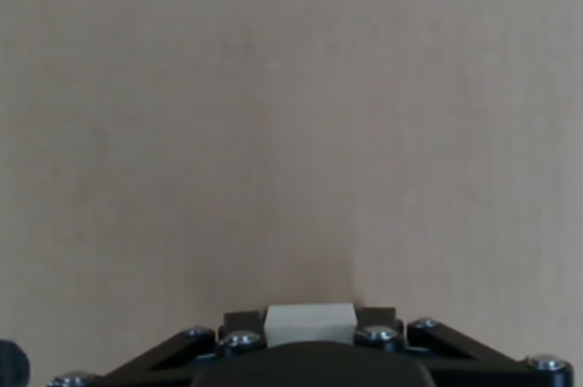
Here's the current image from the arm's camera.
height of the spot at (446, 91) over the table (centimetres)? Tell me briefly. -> Relative to the table, the height of the spot at (446, 91) is 0.0 cm.
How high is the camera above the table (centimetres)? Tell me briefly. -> The lens's height over the table is 29.1 cm.
